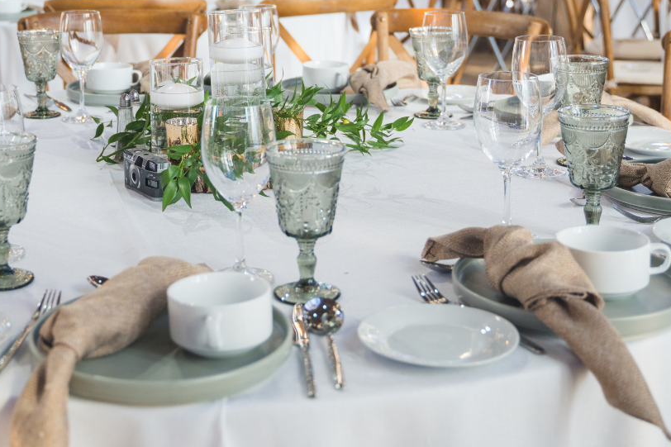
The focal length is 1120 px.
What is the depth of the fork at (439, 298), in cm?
127.0
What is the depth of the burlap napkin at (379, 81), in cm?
242.2
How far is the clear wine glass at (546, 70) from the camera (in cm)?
204.7
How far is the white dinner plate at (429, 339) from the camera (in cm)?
111.8
